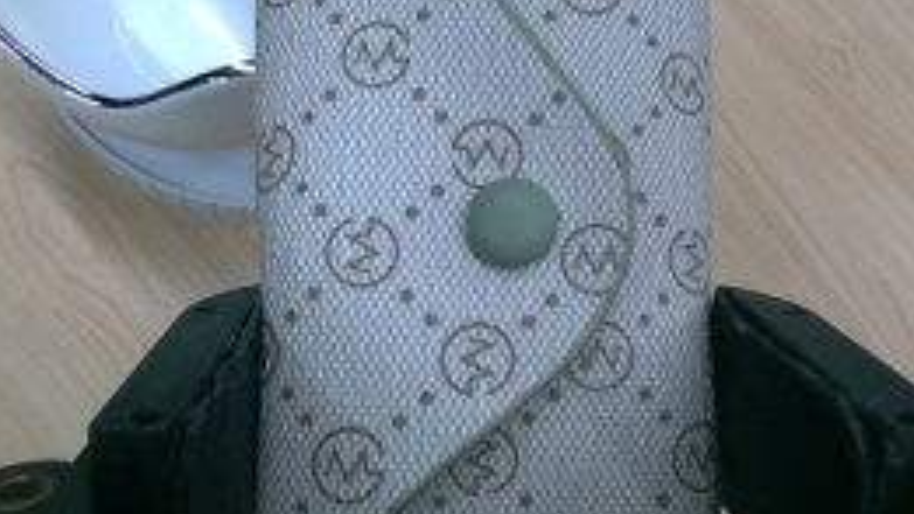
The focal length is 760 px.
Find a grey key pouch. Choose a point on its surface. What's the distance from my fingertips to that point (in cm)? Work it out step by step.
Where the fingertips would meet: at (486, 334), depth ≈ 11.2 cm
Grey key pouch: at (481, 201), depth ≈ 7.7 cm
Ahead = object depth - fingertip depth = 7.7 - 11.2 = -3.5 cm
Right of the fingertips ≈ -0.3 cm
Down from the fingertips ≈ -1.5 cm
Distance = sqrt(ahead^2 + right^2 + down^2) = sqrt((-3.5)^2 + (-0.3)^2 + (-1.5)^2) = 3.8 cm
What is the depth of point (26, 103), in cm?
26.2
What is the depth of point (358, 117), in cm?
7.9
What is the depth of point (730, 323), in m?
0.080
